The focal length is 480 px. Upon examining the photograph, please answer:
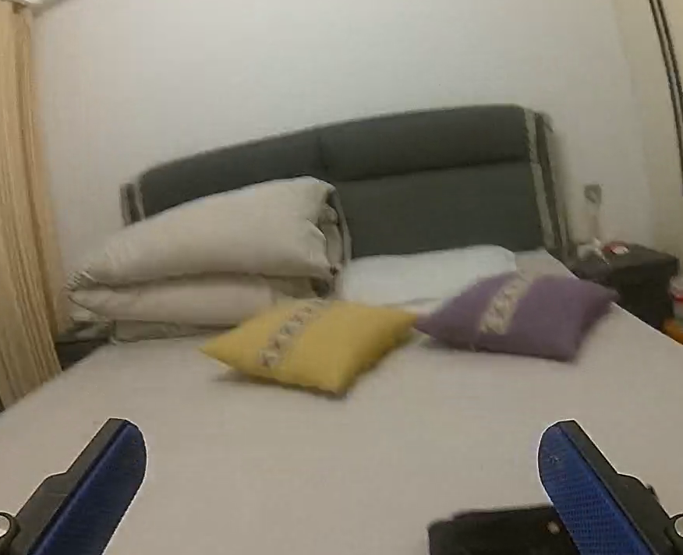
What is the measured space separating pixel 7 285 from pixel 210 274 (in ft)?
3.64

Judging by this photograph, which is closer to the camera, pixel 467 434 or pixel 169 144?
pixel 467 434

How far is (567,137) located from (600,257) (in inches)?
22.22

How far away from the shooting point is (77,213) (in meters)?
2.12

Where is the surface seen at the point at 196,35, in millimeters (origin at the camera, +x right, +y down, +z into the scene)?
(-654, -1103, 1941)

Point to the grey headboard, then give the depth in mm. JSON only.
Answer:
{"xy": [433, 174], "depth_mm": 1878}

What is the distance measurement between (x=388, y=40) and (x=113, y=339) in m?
1.63

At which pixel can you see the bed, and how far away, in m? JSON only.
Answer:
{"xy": [323, 486], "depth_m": 0.646}

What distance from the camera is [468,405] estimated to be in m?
0.80

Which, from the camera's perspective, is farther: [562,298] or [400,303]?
[400,303]

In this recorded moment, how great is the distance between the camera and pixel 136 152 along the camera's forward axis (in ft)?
6.73

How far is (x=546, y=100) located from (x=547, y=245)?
65.0 centimetres

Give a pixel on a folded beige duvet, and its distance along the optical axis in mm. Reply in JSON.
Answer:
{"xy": [215, 252], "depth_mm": 1441}

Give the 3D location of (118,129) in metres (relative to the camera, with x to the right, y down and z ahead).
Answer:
(-1.045, -0.703, 2.042)

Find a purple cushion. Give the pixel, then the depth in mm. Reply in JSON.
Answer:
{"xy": [519, 316], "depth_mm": 974}

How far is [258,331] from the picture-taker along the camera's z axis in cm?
108.7

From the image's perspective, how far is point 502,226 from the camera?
182.0cm

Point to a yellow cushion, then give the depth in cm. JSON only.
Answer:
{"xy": [312, 343], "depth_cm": 99.4}

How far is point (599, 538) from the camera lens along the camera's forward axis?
0.283 ft

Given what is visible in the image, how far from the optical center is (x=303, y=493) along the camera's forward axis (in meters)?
0.63

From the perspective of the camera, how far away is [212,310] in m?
1.43
